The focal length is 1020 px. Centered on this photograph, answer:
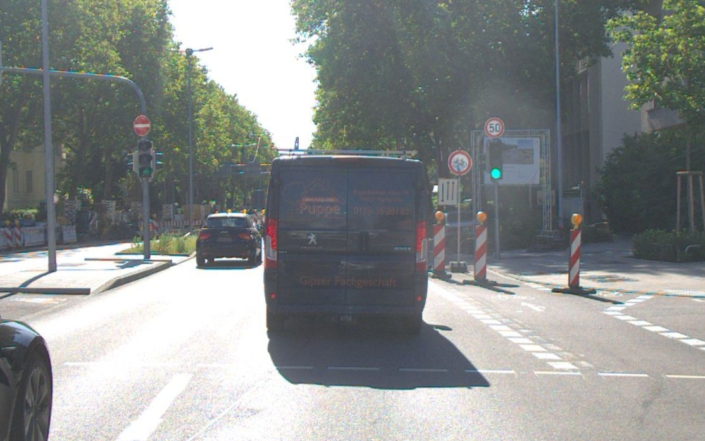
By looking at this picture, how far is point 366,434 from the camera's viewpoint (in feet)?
23.9

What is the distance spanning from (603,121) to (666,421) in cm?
5587

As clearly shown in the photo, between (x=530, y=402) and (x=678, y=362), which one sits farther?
(x=678, y=362)

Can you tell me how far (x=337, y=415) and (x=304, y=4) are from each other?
44.8 metres

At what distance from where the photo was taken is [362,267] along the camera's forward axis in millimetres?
12147

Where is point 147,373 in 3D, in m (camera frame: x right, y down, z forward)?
(-1.98, 1.41, 9.83)

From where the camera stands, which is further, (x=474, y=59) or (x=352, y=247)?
(x=474, y=59)

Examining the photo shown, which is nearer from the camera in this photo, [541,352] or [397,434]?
[397,434]

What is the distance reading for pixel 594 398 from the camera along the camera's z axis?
346 inches

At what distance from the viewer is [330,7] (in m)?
49.5

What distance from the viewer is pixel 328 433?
7.40m

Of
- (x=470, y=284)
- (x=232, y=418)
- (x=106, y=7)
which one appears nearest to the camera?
(x=232, y=418)

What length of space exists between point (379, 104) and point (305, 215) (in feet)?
128

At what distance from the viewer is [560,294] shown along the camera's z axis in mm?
19355

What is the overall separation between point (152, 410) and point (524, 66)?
4001 cm

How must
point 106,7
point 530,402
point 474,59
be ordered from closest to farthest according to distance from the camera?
point 530,402
point 474,59
point 106,7

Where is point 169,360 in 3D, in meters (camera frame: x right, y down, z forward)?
(-1.89, 1.38, 10.59)

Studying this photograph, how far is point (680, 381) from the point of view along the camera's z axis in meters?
9.81

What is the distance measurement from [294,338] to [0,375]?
706 centimetres

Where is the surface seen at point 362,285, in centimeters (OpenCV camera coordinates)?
(12, 73, 1210)

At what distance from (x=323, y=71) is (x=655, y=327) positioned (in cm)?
3945

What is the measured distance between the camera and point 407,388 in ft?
30.0

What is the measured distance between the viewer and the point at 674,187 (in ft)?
126
